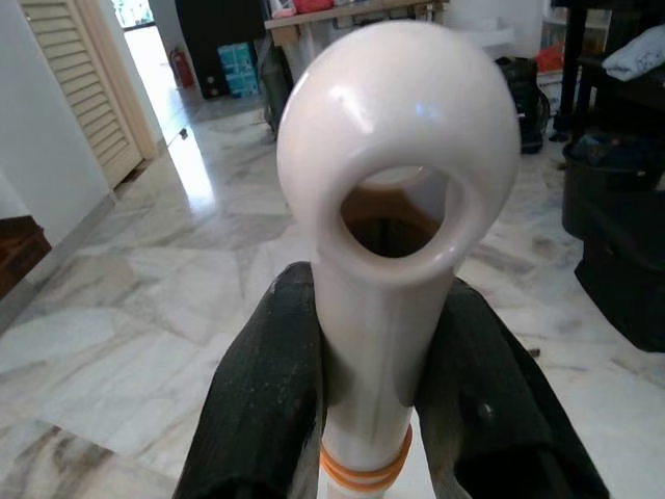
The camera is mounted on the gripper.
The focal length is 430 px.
**Question:** Pixel (166, 403) vs pixel (645, 285): how much deeper into the scene is the first?
A. 0.135m
B. 0.070m
**Answer:** A

**Question:** Is the camera closer to pixel (589, 387) than to pixel (152, 393)?
A. No
B. Yes
**Answer:** B

**Question:** Of pixel (395, 321) and pixel (94, 414), which lies nearer to the camera?
A. pixel (94, 414)
B. pixel (395, 321)
**Answer:** B

**Question:** How much distance separates the camera from pixel (430, 349)?
A. 0.077m
B. 0.053m
C. 0.111m
**Answer:** A

**Question:** Next, the distance between pixel (152, 393) and pixel (94, 414).
A. 0.283m
B. 0.101m
C. 0.142m
D. 0.200m
**Answer:** C

